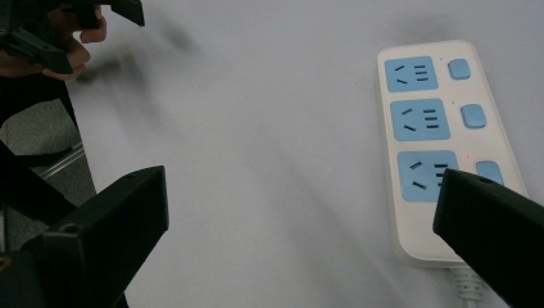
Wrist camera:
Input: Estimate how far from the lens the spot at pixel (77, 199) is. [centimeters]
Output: The depth is 117.1 cm.
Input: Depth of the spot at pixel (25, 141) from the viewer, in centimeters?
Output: 145.9 cm.
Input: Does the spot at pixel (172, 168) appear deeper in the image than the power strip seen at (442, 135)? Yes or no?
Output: yes
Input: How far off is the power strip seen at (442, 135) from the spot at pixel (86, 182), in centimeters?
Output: Around 137.5 cm.
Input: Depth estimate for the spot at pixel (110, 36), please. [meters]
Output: I'd estimate 0.405 m.
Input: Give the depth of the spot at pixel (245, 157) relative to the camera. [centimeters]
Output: 24.6 cm.
